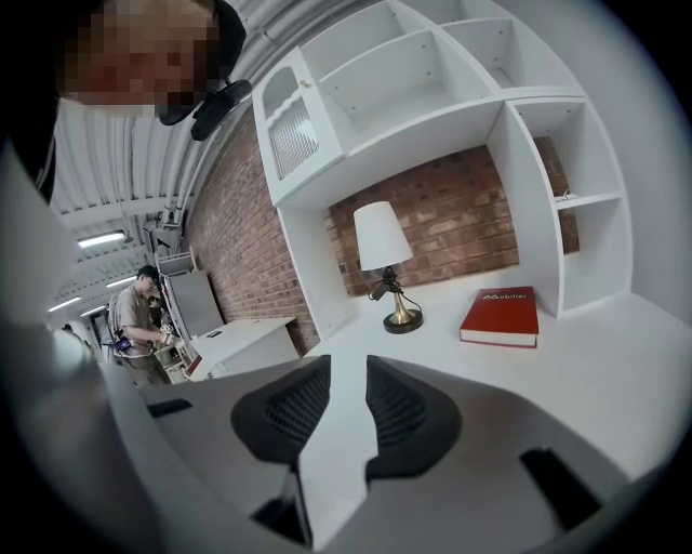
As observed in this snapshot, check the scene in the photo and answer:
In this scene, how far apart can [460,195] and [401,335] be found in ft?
1.789

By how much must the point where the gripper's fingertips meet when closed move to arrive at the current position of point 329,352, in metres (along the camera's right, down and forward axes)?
(-0.055, 0.188, 0.382)

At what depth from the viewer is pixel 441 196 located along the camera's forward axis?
537mm

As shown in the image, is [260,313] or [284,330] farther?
[260,313]

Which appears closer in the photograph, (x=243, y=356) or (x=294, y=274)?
(x=243, y=356)

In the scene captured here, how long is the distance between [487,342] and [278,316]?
130.7 centimetres

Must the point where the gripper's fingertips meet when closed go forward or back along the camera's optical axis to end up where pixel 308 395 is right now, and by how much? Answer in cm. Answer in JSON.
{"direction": "back", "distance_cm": 2.6}

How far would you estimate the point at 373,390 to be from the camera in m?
0.094

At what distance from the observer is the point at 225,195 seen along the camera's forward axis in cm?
127.7

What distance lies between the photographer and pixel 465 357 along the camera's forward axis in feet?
0.913

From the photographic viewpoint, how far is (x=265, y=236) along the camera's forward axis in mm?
1085

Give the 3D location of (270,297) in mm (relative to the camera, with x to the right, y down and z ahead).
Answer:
(-623, 168, 1227)

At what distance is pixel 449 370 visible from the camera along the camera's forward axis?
26.7cm

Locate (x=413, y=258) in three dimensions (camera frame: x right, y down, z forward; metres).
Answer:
(0.269, -0.075, 0.650)

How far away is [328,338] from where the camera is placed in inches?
23.06

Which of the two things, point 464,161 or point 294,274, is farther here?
point 294,274

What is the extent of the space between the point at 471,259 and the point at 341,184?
1.835ft

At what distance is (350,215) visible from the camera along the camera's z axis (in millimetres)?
736

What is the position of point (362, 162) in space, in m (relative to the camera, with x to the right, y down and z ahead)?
(0.040, -0.323, 0.411)

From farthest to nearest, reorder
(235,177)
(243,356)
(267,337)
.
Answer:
(235,177) → (267,337) → (243,356)

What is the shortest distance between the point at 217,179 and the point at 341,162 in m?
1.822

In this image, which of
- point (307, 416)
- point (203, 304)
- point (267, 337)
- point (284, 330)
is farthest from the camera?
point (203, 304)

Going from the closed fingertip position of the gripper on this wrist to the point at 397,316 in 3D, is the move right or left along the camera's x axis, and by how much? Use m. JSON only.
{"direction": "right", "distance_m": 0.162}

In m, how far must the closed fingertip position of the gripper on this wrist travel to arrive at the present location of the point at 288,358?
1.123

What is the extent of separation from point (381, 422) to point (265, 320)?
1411 millimetres

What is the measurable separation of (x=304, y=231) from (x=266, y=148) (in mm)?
344

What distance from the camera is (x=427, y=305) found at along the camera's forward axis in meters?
0.574
